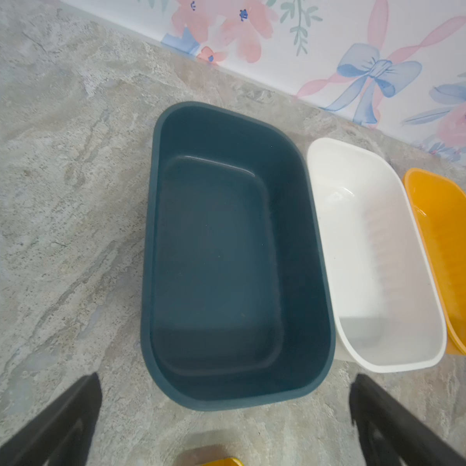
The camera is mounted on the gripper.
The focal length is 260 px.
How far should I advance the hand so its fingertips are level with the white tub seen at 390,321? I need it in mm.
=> Roughly 193 millimeters
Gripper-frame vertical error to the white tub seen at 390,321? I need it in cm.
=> Down: 15.3 centimeters
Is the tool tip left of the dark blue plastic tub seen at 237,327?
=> Yes
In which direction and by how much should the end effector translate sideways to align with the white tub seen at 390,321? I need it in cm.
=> Right: 21.7 centimeters
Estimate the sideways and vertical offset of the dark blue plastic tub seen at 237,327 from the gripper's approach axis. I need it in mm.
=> Right: 14 millimeters and down: 103 millimeters
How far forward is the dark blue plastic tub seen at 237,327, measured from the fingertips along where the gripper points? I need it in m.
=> Roughly 0.134 meters
